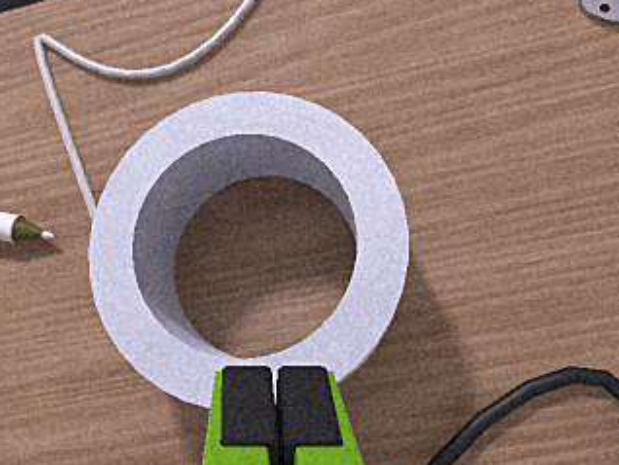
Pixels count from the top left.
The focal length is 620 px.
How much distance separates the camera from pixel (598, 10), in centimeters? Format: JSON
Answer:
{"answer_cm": 25.9}
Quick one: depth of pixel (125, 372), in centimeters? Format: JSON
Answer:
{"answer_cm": 24.8}
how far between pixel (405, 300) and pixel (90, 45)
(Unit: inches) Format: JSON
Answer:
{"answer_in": 7.3}
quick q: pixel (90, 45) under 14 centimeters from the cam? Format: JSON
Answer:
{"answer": false}
